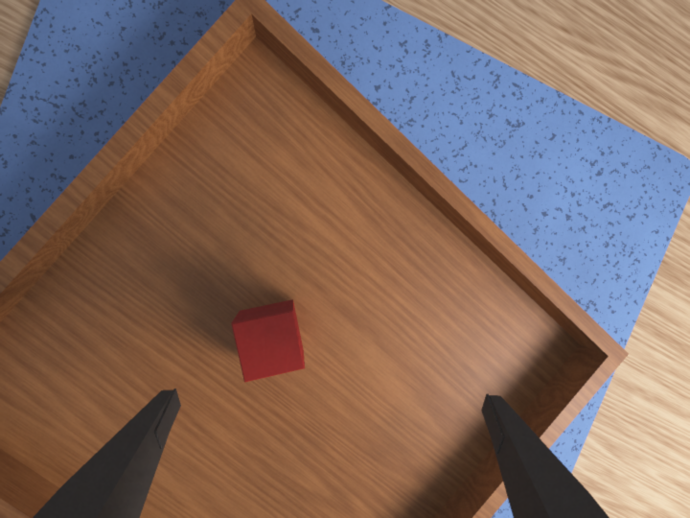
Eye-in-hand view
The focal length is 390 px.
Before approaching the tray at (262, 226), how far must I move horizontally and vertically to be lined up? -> 35 millimetres to the left, 34 millimetres up
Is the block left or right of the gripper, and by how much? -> 27 millimetres to the left
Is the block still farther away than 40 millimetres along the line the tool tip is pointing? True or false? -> false
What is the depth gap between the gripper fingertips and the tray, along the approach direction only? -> about 71 millimetres
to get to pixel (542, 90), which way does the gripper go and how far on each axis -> 106 millimetres to the right, 87 millimetres up, 122 millimetres forward
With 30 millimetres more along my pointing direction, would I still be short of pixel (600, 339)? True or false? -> true
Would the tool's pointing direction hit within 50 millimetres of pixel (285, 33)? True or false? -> false
